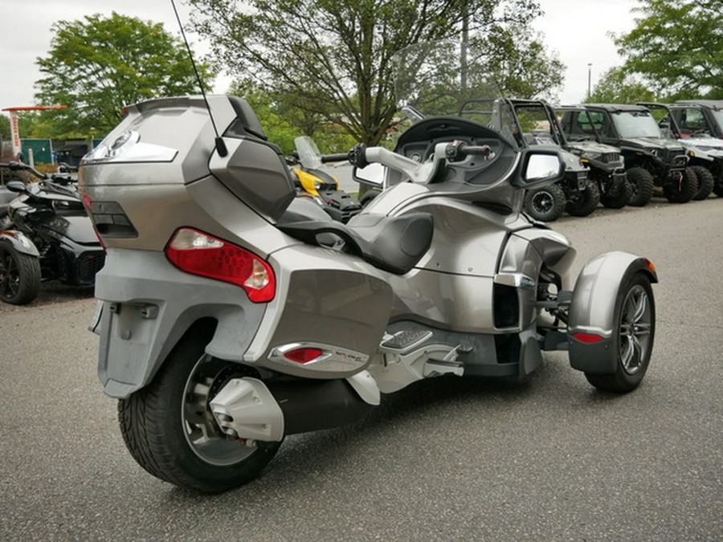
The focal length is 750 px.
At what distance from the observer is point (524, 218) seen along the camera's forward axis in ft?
14.0

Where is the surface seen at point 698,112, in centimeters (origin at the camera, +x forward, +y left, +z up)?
(1961, -877, 414)

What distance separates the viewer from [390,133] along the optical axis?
527cm

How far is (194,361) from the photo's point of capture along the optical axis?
2.67m

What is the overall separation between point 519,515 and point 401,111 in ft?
9.37

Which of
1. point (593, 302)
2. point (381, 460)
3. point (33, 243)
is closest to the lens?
point (381, 460)

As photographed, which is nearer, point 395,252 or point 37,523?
point 37,523

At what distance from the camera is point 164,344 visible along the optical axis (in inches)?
99.0

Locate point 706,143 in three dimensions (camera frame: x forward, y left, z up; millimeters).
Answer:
(18250, -8352, 3092)

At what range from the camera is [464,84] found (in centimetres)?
469

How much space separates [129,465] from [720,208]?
1525 cm

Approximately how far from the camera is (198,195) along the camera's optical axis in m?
2.45

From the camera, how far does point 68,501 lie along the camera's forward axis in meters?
2.88

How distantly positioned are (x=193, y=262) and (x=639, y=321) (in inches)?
101

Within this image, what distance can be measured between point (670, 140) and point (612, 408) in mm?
14835

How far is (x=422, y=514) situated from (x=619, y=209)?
14.1 metres

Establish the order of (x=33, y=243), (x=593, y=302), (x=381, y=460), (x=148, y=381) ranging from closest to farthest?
(x=148, y=381), (x=381, y=460), (x=593, y=302), (x=33, y=243)

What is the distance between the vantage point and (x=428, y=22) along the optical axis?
48.6ft

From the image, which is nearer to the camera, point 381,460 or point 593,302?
point 381,460

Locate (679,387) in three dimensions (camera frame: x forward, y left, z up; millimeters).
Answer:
(4012, -1691, -620)

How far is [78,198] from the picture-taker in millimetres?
7270

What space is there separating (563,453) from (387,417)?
2.86ft

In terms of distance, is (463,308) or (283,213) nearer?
(283,213)
